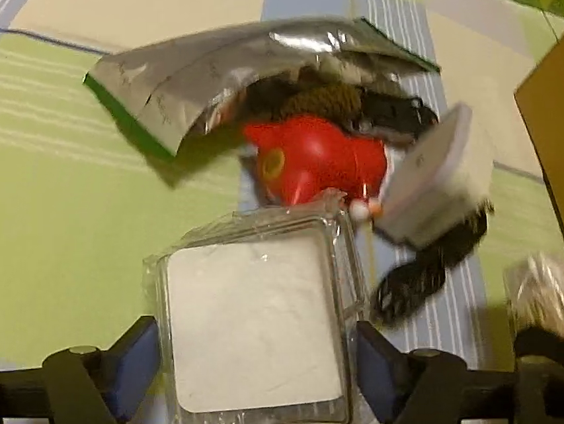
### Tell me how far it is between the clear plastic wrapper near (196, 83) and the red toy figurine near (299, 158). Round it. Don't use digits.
Six centimetres.

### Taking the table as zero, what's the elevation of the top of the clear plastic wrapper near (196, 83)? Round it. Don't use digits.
Five centimetres.

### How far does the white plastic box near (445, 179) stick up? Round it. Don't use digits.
Six centimetres.

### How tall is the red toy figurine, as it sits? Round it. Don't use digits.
Four centimetres.

